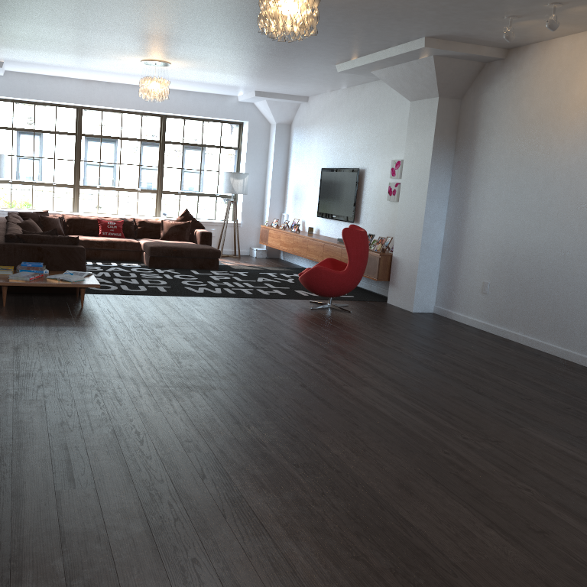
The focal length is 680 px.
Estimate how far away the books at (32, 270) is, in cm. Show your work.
Endpoints: (18, 268), (49, 272)
Real span ≈ 34.0 cm
Span in pixels = sqrt((49 - 18)^2 + (272 - 268)^2) = 31 px
Depth = focal length * real span / span in pixels = 680 * 34.0 / 31 = 745.8 cm
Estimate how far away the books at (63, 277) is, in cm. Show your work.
Endpoints: (48, 275), (84, 278)
Real span ≈ 37.8 cm
Span in pixels = sqrt((84 - 48)^2 + (278 - 275)^2) = 36 px
Depth = focal length * real span / span in pixels = 680 * 37.8 / 36 = 714.0 cm
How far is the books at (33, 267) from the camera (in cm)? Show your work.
Endpoints: (16, 268), (46, 268)
Real span ≈ 32.9 cm
Span in pixels = 46 - 16 = 30 px
Depth = focal length * real span / span in pixels = 680 * 32.9 / 30 = 745.7 cm
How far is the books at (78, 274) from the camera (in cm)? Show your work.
Endpoints: (63, 273), (91, 275)
Real span ≈ 30.8 cm
Span in pixels = sqrt((91 - 63)^2 + (275 - 273)^2) = 28 px
Depth = focal length * real span / span in pixels = 680 * 30.8 / 28 = 748.0 cm
